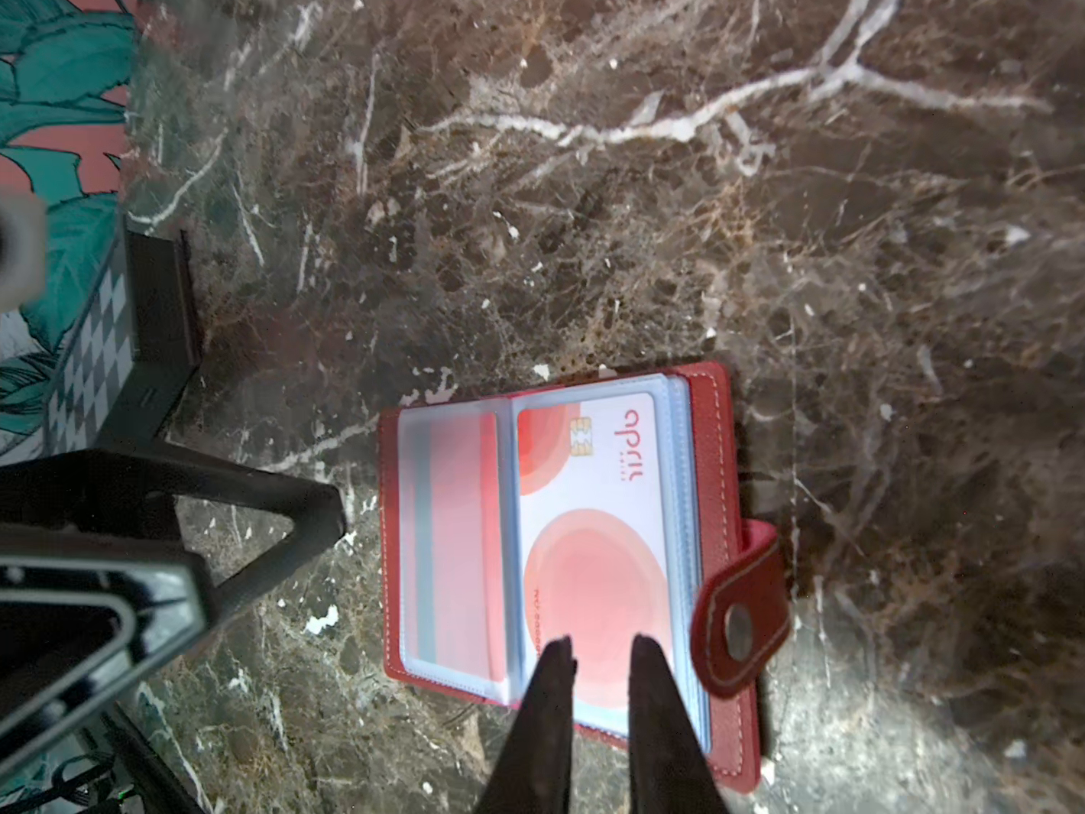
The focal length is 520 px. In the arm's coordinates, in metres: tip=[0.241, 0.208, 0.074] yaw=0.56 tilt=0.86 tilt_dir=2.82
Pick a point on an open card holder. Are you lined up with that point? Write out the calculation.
Open card holder: pixel (718, 444)
Going straight down, the gripper lands at: (710, 600)
Offset right in the picture ~ 0.004 m
Offset up in the picture ~ 0.038 m
Picture right, in the arm's axes = (cos(yaw), sin(yaw)) = (cos(0.56), sin(0.56)) = (0.847, 0.531)
Picture up, in the arm's axes = (-sin(yaw), cos(yaw)) = (-0.531, 0.847)
Move = offset right * picture right + offset up * picture up = 0.004 * (0.847, 0.531) + 0.038 * (-0.531, 0.847) = (-0.017, 0.034) m
Target = tip + move = (0.241, 0.208) + (-0.017, 0.034) = (0.224, 0.242) m
Length of the move = sqrt((-0.017)**2 + 0.034**2) = 0.038 m
Lined up (within 0.02 m)? 0.038 >= 0.02, so no
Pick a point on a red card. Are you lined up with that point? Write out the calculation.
Red card: pixel (468, 529)
Going straight down, the gripper lands at: (710, 600)
Offset right in the picture ~ -0.092 m
Offset up in the picture ~ 0.011 m
Picture right, in the arm's axes = (cos(yaw), sin(yaw)) = (cos(0.56), sin(0.56)) = (0.847, 0.531)
Picture up, in the arm's axes = (-sin(yaw), cos(yaw)) = (-0.531, 0.847)
Move = offset right * picture right + offset up * picture up = -0.092 * (0.847, 0.531) + 0.011 * (-0.531, 0.847) = (-0.084, -0.040) m
Target = tip + move = (0.241, 0.208) + (-0.084, -0.040) = (0.157, 0.168) m
Length of the move = sqrt((-0.084)**2 + (-0.040)**2) = 0.093 m
Lined up (within 0.02 m)? 0.093 >= 0.02, so no
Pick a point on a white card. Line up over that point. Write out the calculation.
White card: pixel (594, 501)
Going straight down, the gripper lands at: (710, 600)
Offset right in the picture ~ -0.037 m
Offset up in the picture ~ 0.022 m
Picture right, in the arm's axes = (cos(yaw), sin(yaw)) = (cos(0.56), sin(0.56)) = (0.847, 0.531)
Picture up, in the arm's axes = (-sin(yaw), cos(yaw)) = (-0.531, 0.847)
Move = offset right * picture right + offset up * picture up = -0.037 * (0.847, 0.531) + 0.022 * (-0.531, 0.847) = (-0.043, -0.001) m
Target = tip + move = (0.241, 0.208) + (-0.043, -0.001) = (0.198, 0.207) m
Length of the move = sqrt((-0.043)**2 + (-0.001)**2) = 0.043 m
Lined up before the move (within 0.02 m)? 0.043 >= 0.02, so no
